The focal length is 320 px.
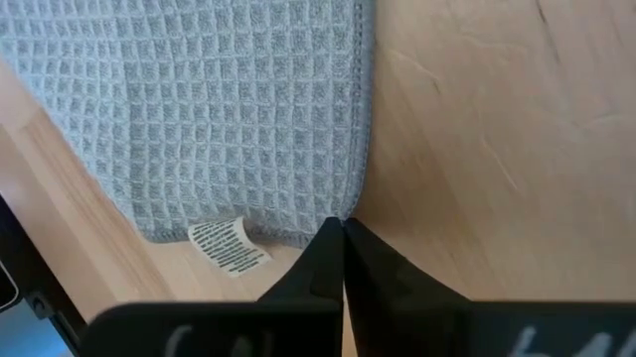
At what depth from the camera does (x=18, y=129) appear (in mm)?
165

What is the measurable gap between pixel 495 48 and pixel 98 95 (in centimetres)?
13.3

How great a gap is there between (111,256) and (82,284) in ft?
0.132

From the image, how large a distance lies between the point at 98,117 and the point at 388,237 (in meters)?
0.115

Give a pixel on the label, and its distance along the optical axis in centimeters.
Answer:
[229,246], 11.3 centimeters

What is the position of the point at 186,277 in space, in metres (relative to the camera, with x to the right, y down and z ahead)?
(-0.061, 0.045, 0.149)

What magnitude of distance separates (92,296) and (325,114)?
0.594ft

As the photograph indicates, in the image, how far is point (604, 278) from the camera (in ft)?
0.284

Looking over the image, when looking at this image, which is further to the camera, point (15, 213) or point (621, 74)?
point (15, 213)

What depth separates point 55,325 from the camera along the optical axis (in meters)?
0.203

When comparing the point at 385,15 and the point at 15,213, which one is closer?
the point at 385,15

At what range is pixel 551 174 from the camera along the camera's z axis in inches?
3.32

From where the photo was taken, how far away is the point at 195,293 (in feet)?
0.493

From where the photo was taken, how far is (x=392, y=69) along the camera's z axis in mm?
92

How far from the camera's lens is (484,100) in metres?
0.085

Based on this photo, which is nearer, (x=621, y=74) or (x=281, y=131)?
(x=621, y=74)

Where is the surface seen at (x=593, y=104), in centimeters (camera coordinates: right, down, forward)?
(6.7, -1.8, 7.7)

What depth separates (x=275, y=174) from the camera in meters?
0.107
